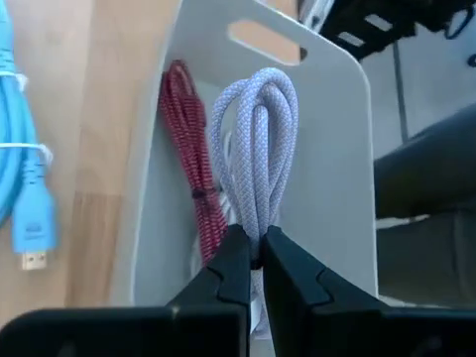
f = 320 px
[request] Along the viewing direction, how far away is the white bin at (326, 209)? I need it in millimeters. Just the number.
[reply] 219
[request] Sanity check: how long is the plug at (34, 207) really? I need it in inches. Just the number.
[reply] 2.2
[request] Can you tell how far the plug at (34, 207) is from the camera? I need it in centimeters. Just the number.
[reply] 15.9
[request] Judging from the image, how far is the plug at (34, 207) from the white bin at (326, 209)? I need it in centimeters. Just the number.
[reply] 17.6
